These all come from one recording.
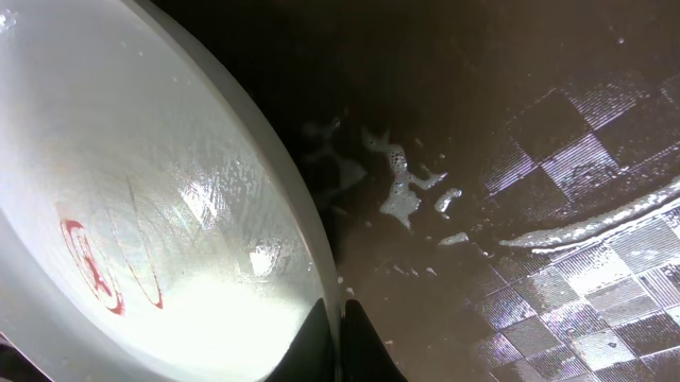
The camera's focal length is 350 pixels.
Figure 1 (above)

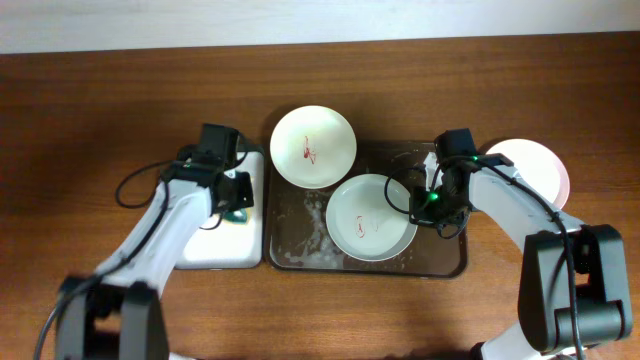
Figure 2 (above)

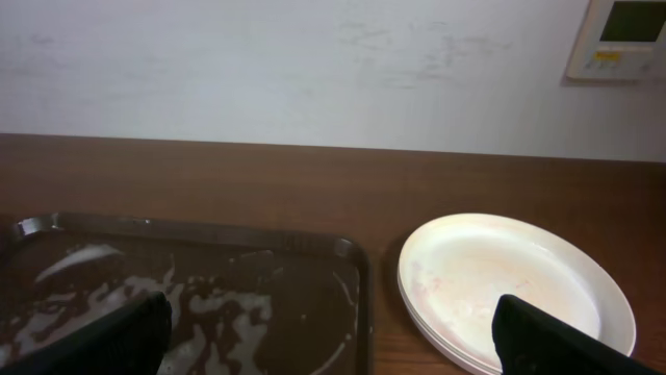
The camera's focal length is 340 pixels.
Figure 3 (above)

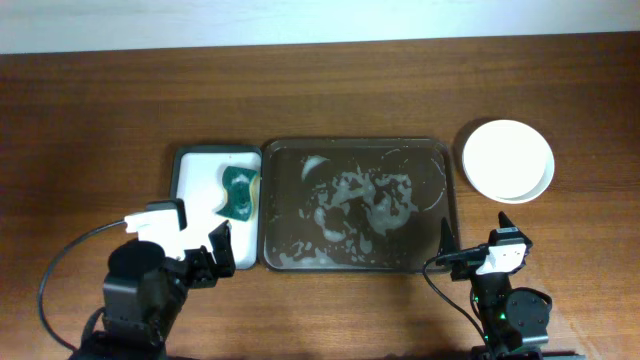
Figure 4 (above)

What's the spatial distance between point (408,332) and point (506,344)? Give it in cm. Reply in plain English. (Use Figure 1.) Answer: About 3.0 centimetres.
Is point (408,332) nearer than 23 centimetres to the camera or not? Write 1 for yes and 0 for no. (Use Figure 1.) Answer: 1
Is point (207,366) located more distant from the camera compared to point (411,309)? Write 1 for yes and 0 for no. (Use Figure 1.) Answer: 1
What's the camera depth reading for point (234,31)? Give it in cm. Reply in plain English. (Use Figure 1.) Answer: Close to 9.0 centimetres.
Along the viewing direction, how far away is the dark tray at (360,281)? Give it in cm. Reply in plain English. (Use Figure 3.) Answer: Around 33.4 centimetres.
